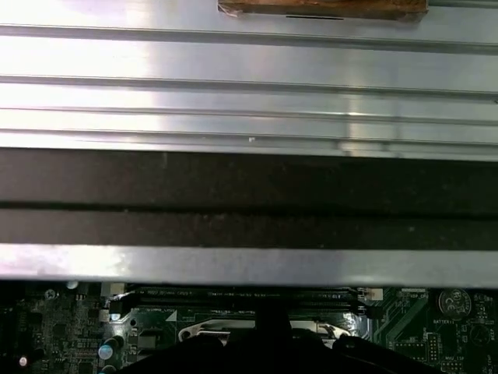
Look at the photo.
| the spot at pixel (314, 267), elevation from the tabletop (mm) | 179 |
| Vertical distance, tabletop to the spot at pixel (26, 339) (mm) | 32 |
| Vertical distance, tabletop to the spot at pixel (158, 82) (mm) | 0 |
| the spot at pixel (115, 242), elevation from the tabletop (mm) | 179 |
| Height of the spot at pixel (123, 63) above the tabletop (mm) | 0 |
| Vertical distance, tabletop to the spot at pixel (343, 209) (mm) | 180 |
